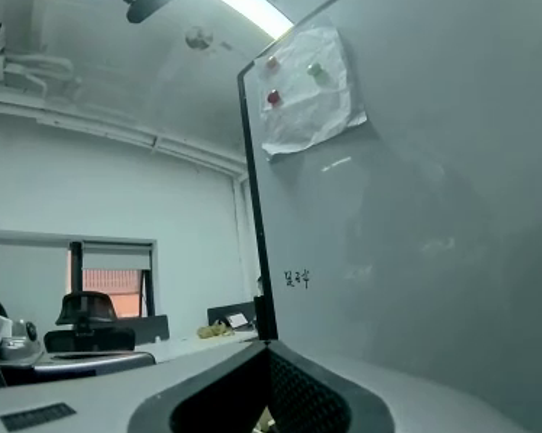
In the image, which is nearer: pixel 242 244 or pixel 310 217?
pixel 310 217

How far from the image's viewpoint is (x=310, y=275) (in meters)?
0.327

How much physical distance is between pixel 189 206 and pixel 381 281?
263.1cm

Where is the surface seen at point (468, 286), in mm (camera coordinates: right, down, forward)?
(222, 72, 188)

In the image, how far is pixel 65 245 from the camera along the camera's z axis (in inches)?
63.81

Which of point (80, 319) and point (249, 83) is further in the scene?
point (80, 319)

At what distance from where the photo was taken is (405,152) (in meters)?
0.258

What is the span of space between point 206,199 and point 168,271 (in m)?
1.055

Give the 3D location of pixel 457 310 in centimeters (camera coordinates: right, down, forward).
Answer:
(21.3, 10.2, 19.1)

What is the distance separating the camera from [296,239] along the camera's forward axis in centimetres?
35.6

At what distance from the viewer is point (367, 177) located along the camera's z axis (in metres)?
0.290

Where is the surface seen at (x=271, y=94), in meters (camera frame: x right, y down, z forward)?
(0.002, -0.256, 0.435)

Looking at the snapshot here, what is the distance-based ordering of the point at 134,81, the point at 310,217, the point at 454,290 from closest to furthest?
the point at 454,290 → the point at 310,217 → the point at 134,81

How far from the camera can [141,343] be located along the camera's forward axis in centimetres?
164.3

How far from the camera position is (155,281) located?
209.8 centimetres

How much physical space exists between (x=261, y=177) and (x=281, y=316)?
26.3cm

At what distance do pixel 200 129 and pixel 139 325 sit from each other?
2.593m

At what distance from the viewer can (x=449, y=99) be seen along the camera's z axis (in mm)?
221

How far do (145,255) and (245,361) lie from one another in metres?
2.530

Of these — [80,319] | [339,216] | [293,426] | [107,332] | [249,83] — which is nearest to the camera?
[293,426]

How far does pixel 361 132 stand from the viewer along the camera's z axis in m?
0.302

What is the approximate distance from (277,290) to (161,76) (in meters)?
2.746

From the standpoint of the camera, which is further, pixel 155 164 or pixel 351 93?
pixel 155 164
